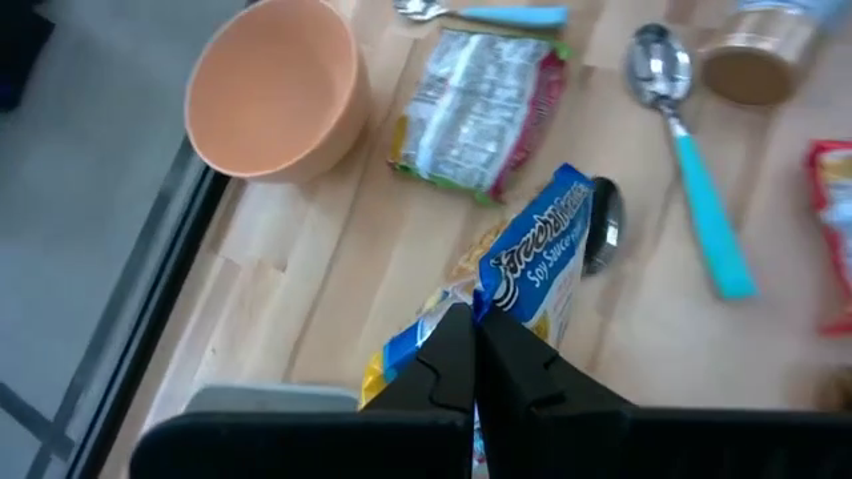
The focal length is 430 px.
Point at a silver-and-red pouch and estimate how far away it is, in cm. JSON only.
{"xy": [482, 109], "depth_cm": 30.2}
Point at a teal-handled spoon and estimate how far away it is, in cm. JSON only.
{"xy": [686, 147], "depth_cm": 28.3}
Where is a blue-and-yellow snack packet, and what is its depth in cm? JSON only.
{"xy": [534, 260], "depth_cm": 12.3}
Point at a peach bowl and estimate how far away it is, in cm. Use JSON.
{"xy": [272, 91], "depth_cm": 37.6}
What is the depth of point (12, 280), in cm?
179.7
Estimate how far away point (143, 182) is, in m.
1.685
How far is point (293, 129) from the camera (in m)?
0.377
